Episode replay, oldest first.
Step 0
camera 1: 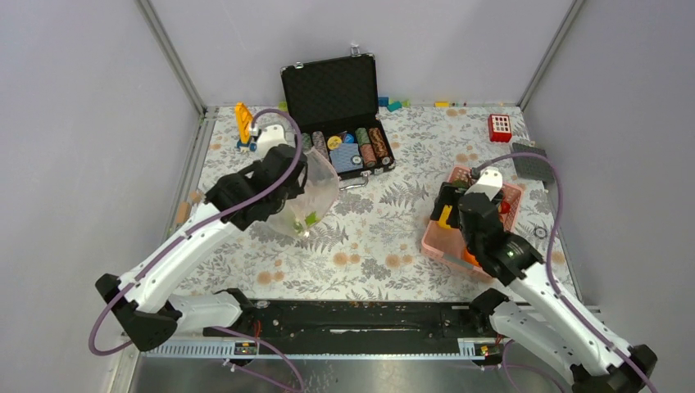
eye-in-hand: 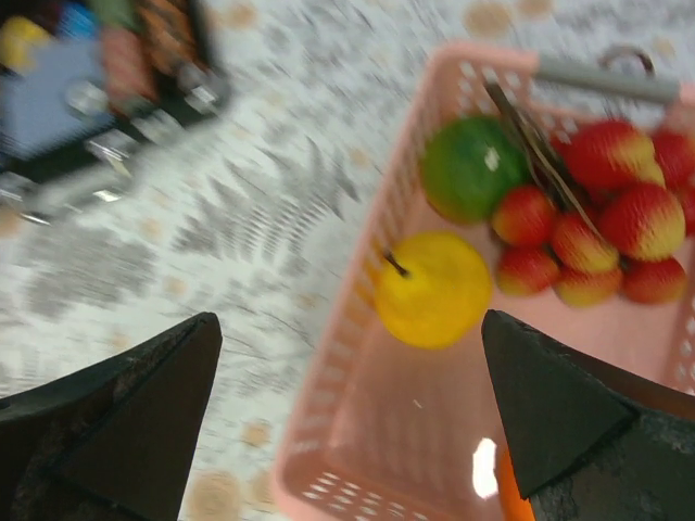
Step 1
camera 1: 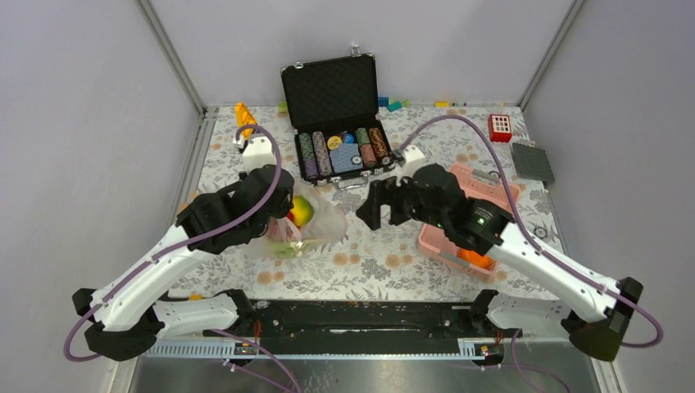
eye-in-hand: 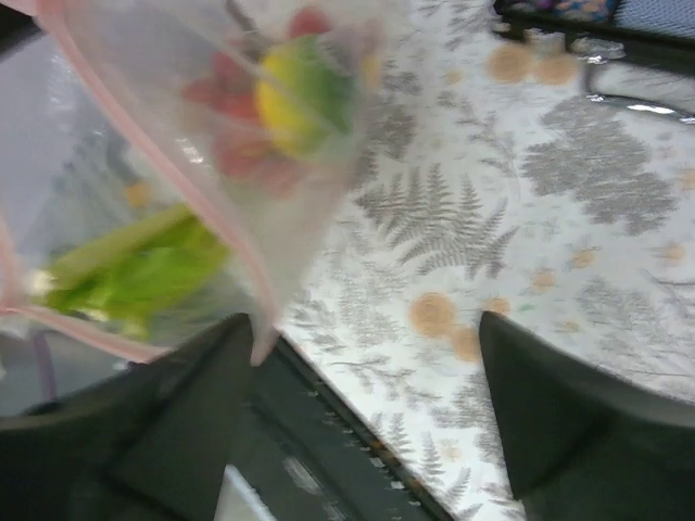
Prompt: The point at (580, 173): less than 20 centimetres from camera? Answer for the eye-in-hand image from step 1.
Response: No

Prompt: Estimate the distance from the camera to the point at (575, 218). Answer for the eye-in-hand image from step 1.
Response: 37 centimetres

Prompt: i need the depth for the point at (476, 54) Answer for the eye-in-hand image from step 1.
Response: 43 centimetres

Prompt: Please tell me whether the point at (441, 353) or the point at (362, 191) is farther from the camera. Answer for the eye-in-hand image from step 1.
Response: The point at (362, 191)

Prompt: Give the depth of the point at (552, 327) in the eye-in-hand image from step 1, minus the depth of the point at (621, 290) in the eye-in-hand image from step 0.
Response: 7 centimetres

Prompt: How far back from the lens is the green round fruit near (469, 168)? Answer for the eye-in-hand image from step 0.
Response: 30 centimetres

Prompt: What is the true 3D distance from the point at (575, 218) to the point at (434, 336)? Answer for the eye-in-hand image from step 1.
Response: 15 centimetres

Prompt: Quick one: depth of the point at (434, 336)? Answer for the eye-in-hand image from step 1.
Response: 41 centimetres

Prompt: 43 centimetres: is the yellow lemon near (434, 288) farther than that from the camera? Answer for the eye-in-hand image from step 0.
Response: No

